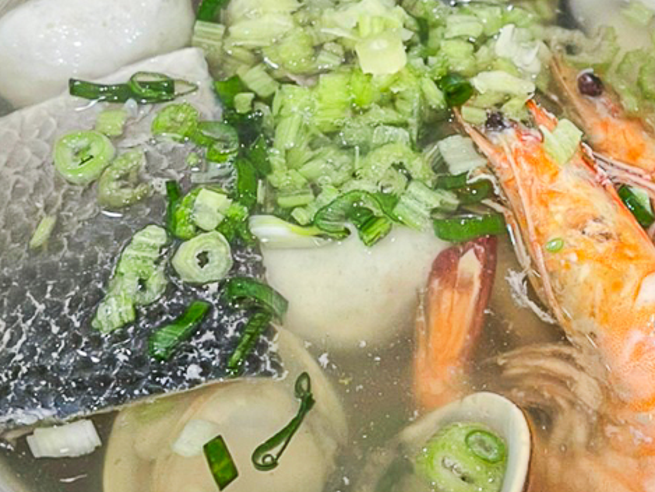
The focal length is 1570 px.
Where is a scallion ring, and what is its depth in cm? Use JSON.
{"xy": [285, 433], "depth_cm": 25.4}
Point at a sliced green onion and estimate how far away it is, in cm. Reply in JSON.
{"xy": [133, 280], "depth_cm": 26.0}
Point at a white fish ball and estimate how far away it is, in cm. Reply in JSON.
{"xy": [85, 32], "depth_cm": 29.3}
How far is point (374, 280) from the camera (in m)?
0.267
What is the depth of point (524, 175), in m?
0.279
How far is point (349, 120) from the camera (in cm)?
27.9
